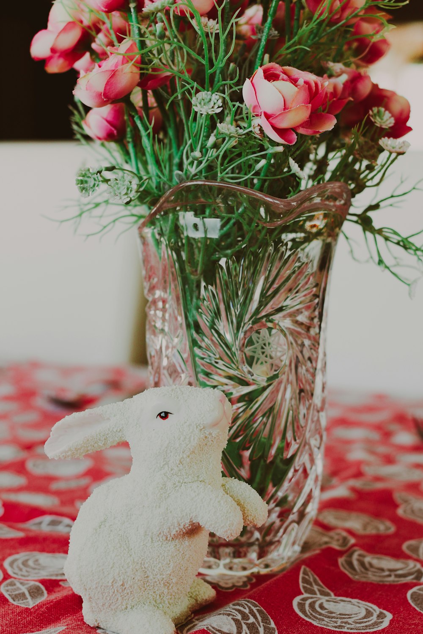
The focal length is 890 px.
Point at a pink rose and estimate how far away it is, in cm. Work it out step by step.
Position in the image: (287, 102)
Opposite edges: (246, 79), (331, 129)
Apparent size = √((331 - 246)² + (129 - 79)²) = 99 px
Actual size ≈ 4.6 cm
Distance from the camera = focal length × actual size / apparent size = 890 × 4.6 / 99 = 41.4 cm
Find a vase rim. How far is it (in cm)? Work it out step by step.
Position in the image: (277, 205)
Opposite edges: (153, 206), (349, 199)
Apparent size = √((349 - 153)² + (206 - 199)²) = 196 px
Actual size ≈ 10.1 cm
Distance from the camera = focal length × actual size / apparent size = 890 × 10.1 / 196 = 45.9 cm
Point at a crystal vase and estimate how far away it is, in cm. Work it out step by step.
Position in the image: (250, 340)
Opposite edges: (227, 184), (278, 568)
Apparent size = √((278 - 227)² + (568 - 184)²) = 387 px
Actual size ≈ 21.1 cm
Distance from the camera = focal length × actual size / apparent size = 890 × 21.1 / 387 = 48.5 cm
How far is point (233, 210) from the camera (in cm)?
45.9
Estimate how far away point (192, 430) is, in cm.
40.6
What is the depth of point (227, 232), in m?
0.470
